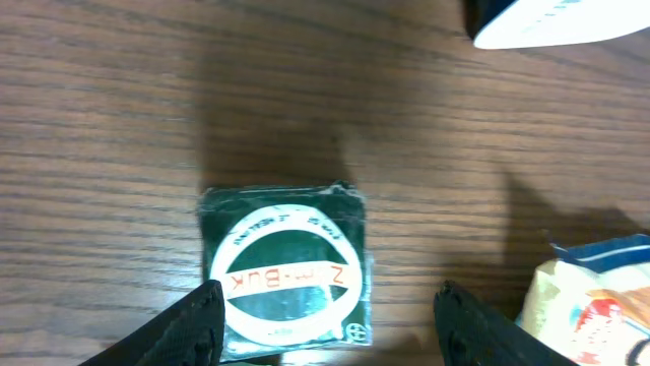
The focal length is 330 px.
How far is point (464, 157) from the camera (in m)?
0.154
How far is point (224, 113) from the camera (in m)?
0.131
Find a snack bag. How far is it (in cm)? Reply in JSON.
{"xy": [585, 314], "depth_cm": 12.2}
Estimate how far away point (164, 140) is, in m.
0.128
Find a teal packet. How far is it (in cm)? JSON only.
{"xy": [285, 257], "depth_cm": 11.7}
